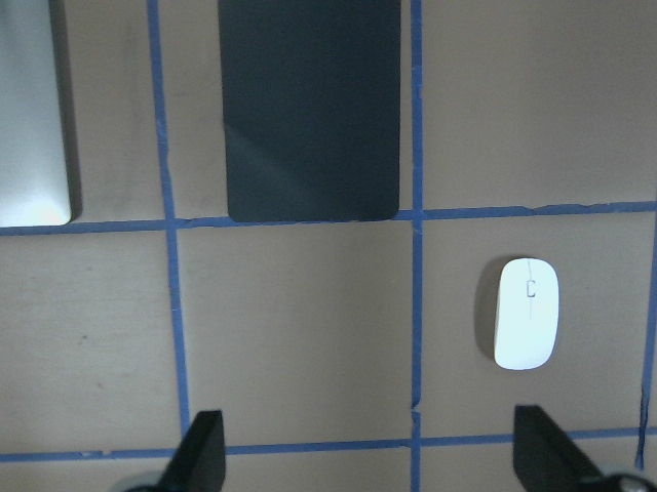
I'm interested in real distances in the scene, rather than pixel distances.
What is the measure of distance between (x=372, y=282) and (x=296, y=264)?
77 millimetres

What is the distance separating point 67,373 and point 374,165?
371 millimetres

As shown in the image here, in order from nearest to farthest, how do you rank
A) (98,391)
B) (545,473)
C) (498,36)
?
(545,473)
(498,36)
(98,391)

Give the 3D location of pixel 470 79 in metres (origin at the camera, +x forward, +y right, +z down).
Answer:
(0.441, 0.129, -0.154)

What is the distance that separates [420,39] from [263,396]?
37.8cm

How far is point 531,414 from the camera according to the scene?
0.135 m

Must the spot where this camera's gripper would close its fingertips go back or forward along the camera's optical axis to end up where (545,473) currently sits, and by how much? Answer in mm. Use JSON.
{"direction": "back", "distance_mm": 37}

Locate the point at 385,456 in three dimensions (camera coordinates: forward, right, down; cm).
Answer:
(50.5, 5.8, 22.3)

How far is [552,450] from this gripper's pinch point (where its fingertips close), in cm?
6.1

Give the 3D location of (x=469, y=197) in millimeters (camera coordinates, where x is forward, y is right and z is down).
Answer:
(459, 134, -47)

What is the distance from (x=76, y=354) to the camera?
47.9cm

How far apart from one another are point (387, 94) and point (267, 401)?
1.069ft

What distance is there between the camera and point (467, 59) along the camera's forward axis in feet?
1.437

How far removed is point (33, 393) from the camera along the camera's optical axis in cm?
48.5

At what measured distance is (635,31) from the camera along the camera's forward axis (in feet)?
1.433

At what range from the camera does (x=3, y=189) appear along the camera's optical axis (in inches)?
17.40

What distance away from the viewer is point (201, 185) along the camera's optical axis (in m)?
0.452

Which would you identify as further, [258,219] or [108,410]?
[108,410]

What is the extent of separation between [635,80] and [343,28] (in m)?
0.278

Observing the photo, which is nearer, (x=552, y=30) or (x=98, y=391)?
(x=552, y=30)

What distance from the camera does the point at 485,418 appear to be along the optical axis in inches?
19.65

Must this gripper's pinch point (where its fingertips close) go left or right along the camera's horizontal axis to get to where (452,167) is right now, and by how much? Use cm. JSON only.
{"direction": "right", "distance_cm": 10.4}

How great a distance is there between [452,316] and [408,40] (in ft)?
0.874

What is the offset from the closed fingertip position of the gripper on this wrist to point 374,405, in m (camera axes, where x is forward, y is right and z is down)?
(0.334, 0.033, 0.108)

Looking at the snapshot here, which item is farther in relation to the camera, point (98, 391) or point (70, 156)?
point (98, 391)

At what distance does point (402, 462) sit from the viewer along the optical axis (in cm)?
50.6

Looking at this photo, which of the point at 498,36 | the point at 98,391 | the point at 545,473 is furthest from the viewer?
the point at 98,391
